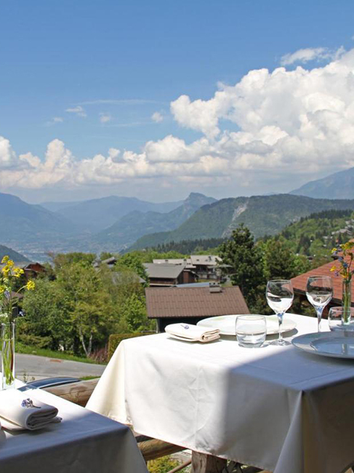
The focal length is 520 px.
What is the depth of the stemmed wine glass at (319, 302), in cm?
179.9
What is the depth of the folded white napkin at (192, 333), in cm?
170.6
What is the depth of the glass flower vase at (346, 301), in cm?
182.1
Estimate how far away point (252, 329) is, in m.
1.613
